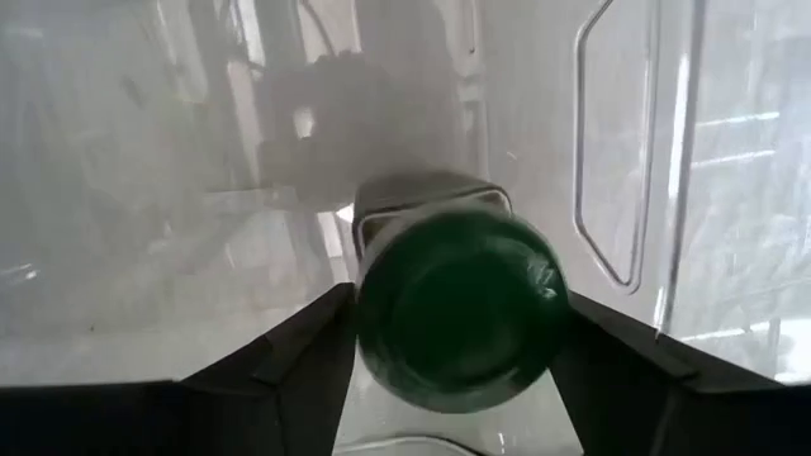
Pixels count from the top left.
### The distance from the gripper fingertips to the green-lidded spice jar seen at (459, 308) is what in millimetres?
about 27 mm

